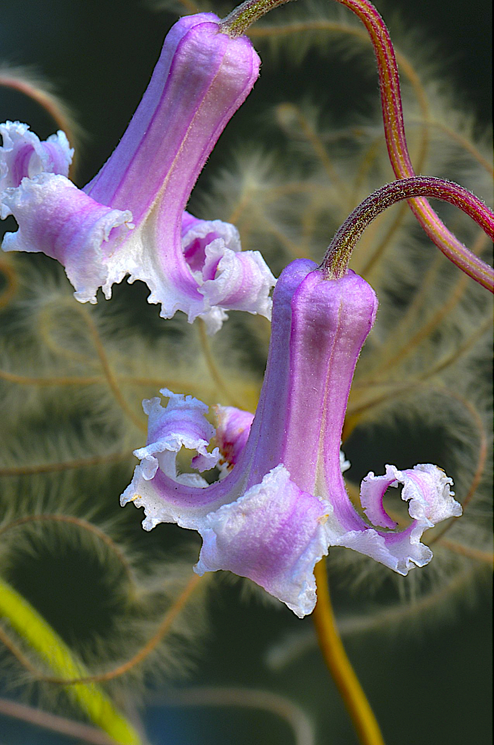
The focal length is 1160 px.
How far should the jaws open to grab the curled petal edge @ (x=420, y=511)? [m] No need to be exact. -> About 0.01 m, judging by the image.
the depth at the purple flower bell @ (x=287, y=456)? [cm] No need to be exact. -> Around 13 cm.
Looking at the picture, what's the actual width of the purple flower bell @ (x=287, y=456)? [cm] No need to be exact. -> 4 cm, roughly.
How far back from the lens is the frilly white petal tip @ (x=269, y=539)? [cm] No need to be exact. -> Somewhere near 12 cm.
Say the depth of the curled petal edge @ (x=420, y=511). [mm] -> Somewhere near 122 mm.
